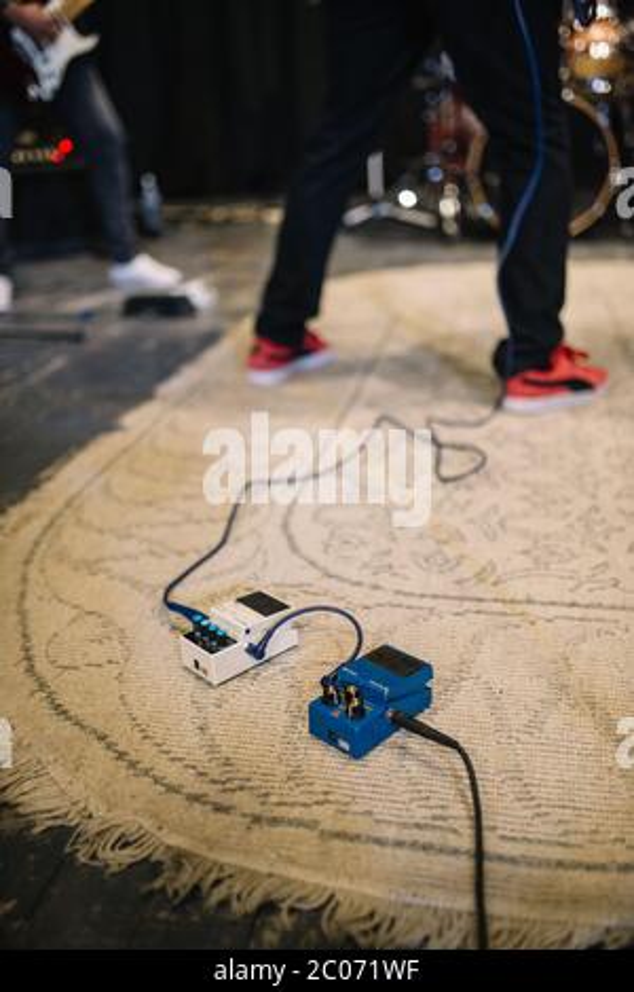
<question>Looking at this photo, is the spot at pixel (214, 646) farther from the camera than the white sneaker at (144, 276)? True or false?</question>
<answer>false</answer>
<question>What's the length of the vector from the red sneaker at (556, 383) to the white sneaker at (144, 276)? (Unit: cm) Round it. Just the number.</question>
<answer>168</answer>
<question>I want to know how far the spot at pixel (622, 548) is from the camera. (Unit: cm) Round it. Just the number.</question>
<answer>286</answer>
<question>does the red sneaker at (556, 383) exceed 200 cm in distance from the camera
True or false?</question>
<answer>true</answer>
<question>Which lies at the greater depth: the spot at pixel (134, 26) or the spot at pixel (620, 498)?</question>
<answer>spot at pixel (134, 26)</answer>
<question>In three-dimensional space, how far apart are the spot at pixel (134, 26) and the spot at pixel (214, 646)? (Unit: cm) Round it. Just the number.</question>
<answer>412</answer>
